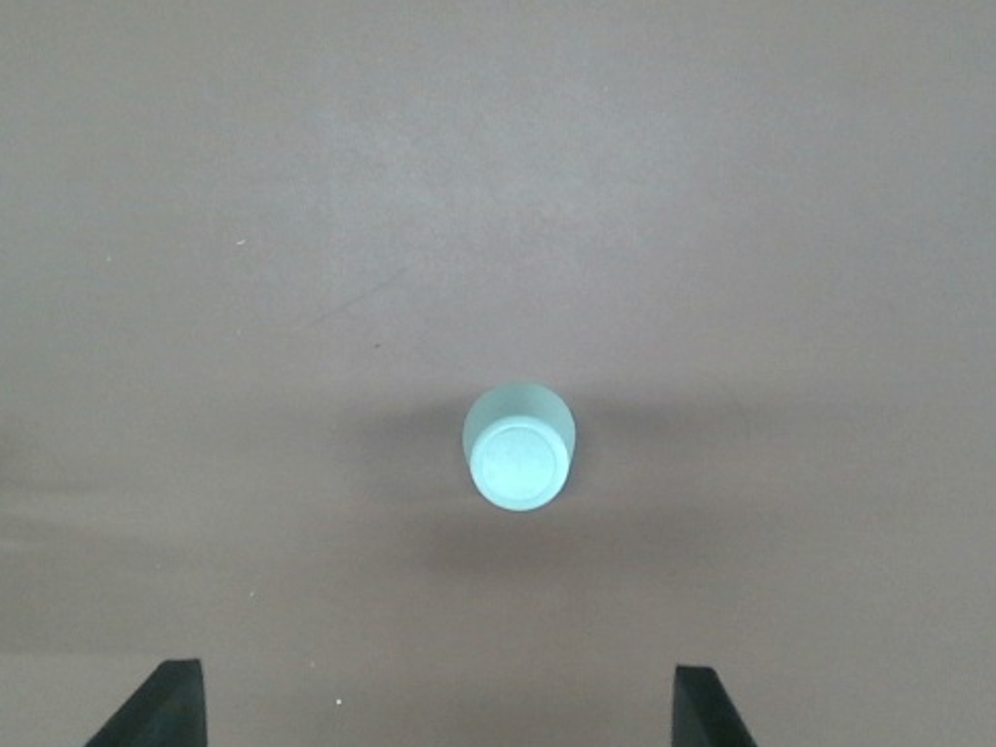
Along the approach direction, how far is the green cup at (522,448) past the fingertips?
around 28.9 centimetres
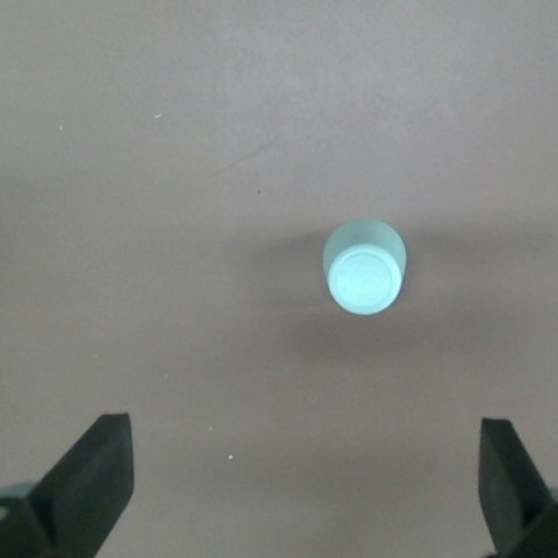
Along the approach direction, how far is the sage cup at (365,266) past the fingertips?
around 28.9 centimetres
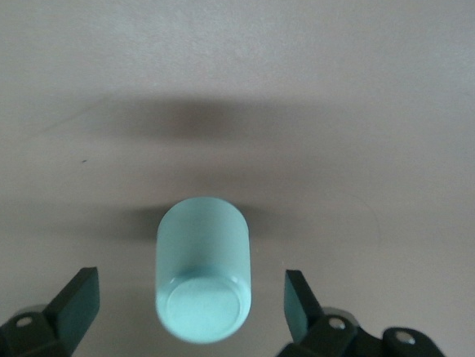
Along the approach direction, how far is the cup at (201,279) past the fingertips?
around 0.6 centimetres
